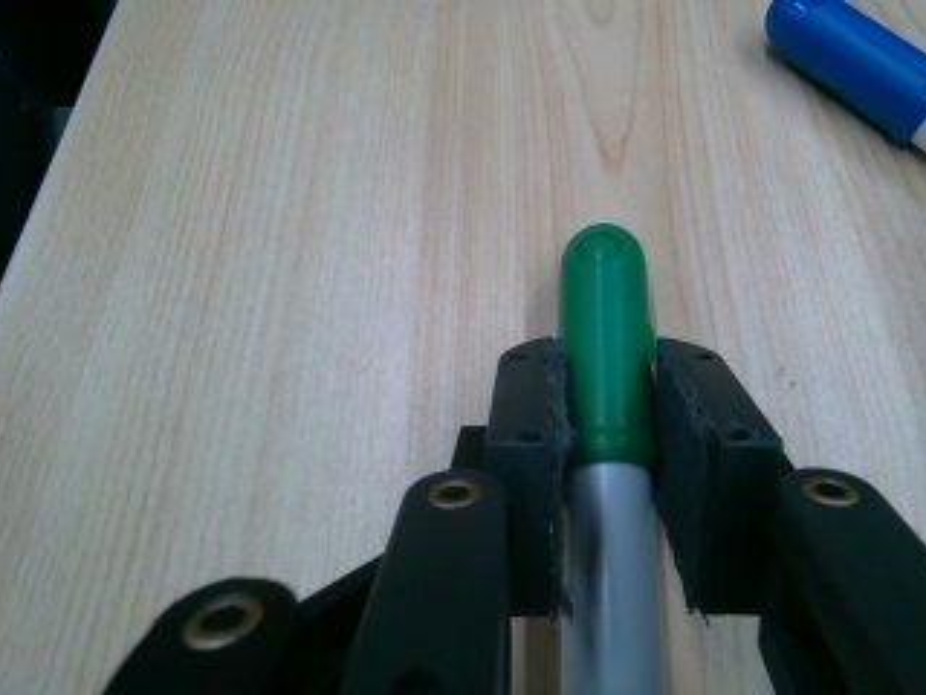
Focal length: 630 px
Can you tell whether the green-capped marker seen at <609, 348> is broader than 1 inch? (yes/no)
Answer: no
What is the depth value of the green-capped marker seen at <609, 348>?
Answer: The green-capped marker seen at <609, 348> sits about 9.3 centimeters away.
